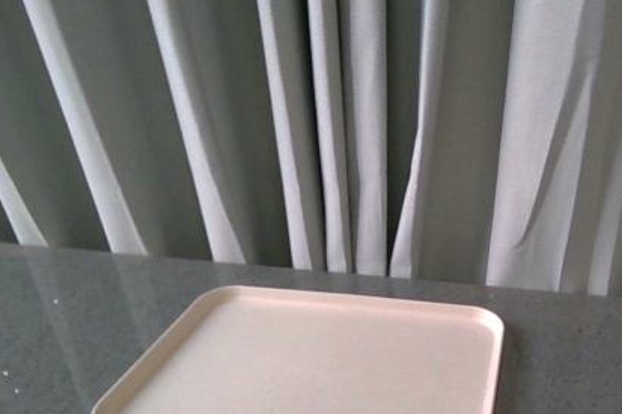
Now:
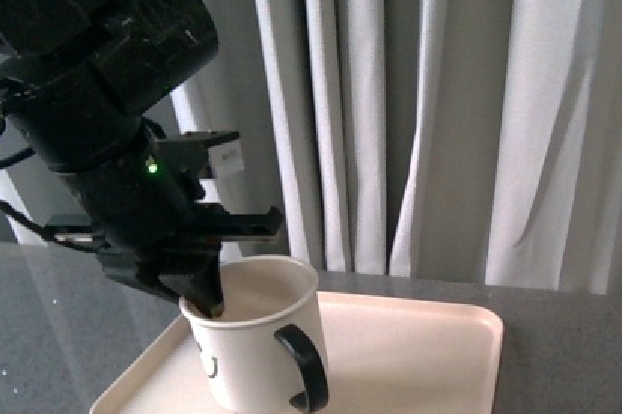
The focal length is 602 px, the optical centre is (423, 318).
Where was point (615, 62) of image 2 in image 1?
[616, 64]
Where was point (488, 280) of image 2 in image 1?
[489, 282]
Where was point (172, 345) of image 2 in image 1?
[173, 346]
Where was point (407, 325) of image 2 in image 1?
[408, 327]
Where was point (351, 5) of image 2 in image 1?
[353, 7]
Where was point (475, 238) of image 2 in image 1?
[475, 239]
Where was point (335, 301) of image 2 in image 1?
[335, 302]
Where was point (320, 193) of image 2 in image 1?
[321, 194]
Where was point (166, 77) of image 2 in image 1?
moved
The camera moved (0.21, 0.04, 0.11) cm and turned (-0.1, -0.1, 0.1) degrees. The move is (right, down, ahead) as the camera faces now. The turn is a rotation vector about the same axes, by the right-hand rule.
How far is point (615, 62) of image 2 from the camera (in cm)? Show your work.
In image 1: (616, 64)
Lens distortion: small
With the camera's turn undone = (616, 64) rotated by (0.1, 0.1, -0.1) degrees = (617, 62)
Parallax in x = 617 - 615 = 2 px, too small to triangulate
Estimated depth ≈ 48.2 cm
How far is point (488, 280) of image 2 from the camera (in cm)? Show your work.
In image 1: (489, 282)
Lens distortion: small
With the camera's turn undone = (489, 282) rotated by (0.1, 0.1, -0.1) degrees = (490, 281)
Parallax in x = 490 - 488 = 2 px, too small to triangulate
Estimated depth ≈ 64.8 cm
